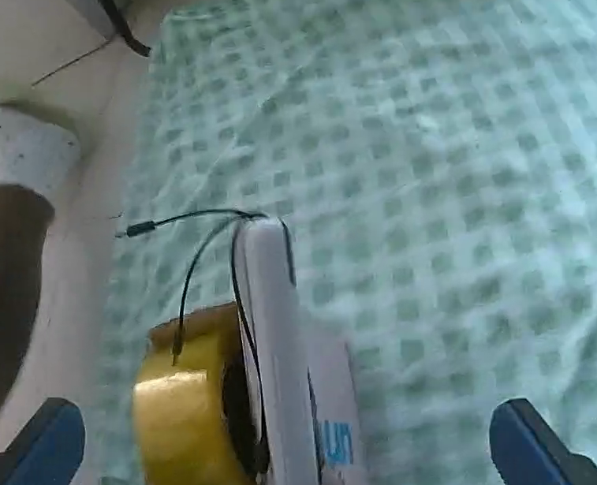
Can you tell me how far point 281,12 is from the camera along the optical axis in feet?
1.565

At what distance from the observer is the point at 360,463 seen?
0.859 ft

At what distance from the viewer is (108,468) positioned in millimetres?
345

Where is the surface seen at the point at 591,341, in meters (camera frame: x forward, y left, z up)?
(0.251, -0.178, -0.057)

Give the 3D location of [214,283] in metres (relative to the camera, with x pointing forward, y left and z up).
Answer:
(0.380, 0.067, -0.032)

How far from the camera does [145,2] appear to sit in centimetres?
67.1

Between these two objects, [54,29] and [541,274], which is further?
[54,29]

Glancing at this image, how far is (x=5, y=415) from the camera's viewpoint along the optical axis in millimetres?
415

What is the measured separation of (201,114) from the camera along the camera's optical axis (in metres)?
0.472

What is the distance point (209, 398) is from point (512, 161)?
0.261 m

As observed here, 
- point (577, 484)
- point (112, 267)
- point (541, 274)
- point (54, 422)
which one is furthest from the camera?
point (112, 267)

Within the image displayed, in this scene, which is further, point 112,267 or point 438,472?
point 112,267

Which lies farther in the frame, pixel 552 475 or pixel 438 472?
pixel 438 472

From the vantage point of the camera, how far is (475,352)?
280mm

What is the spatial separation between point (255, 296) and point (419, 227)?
180mm

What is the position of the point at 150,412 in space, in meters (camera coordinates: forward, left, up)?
(0.222, 0.073, -0.084)

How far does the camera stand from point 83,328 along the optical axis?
1.387ft

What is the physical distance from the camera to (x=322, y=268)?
348 millimetres

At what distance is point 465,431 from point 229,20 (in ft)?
1.556

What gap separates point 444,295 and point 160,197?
0.904ft

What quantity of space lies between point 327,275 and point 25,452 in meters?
0.274

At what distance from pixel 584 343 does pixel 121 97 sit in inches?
22.10

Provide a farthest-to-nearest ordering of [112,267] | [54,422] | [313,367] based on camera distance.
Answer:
1. [112,267]
2. [313,367]
3. [54,422]
